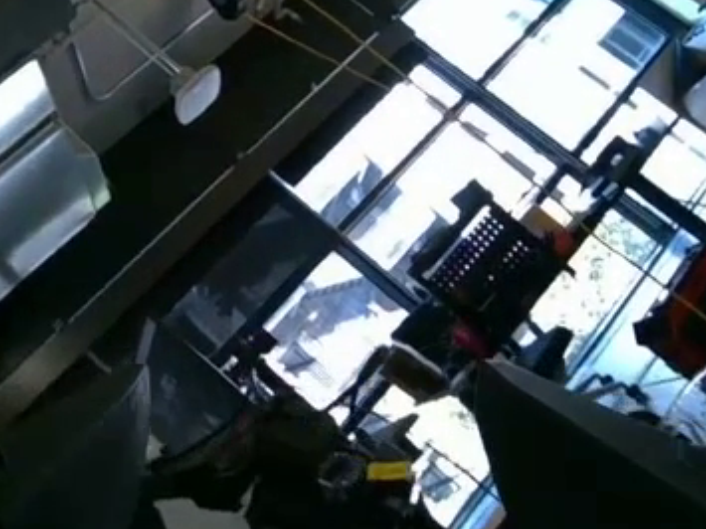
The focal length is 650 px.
How far is the point at (x=343, y=70) away from the point at (x=265, y=160), in metres? Just the number. 0.78
How far back from the lens is the point at (x=404, y=358), in metres? Just the number. 3.08
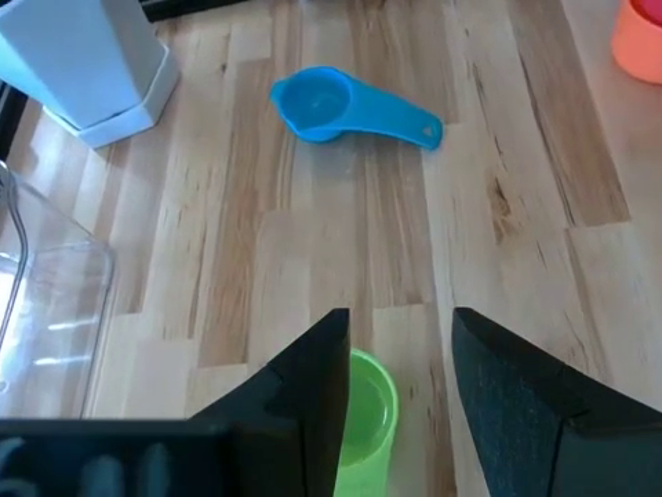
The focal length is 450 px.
How far is the point at (x=437, y=257) away from the point at (x=366, y=312), in metres? Just the number. 0.06
How far back from the lens is the point at (x=504, y=401), in metres? Just the number. 0.07
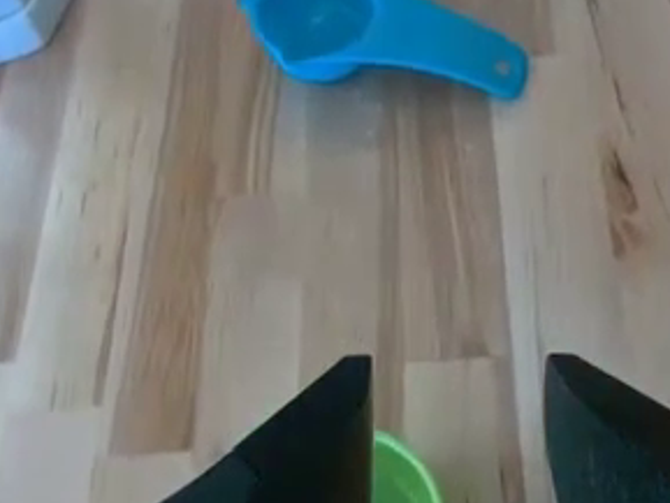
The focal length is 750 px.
How far is the point at (x=330, y=300) away from the point at (x=624, y=443), in metres? Just the number. 0.25
How far back from the lens is the point at (x=19, y=392), in metres? Just the number. 0.35
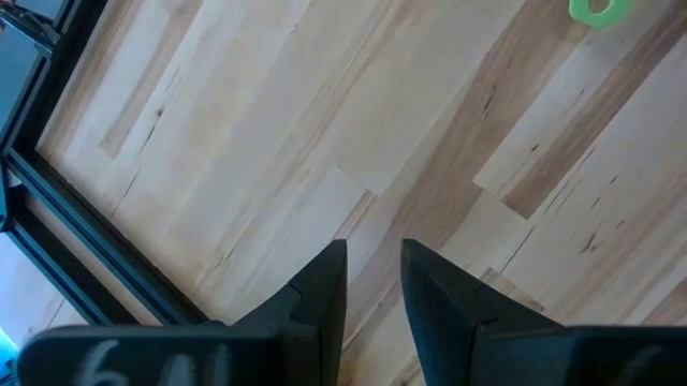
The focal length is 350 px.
How far is the point at (x=345, y=227) away from the point at (x=224, y=204), in metres? Just the number. 0.11
How far back from the lens is the point at (x=224, y=204), in metres? Just the number. 0.29
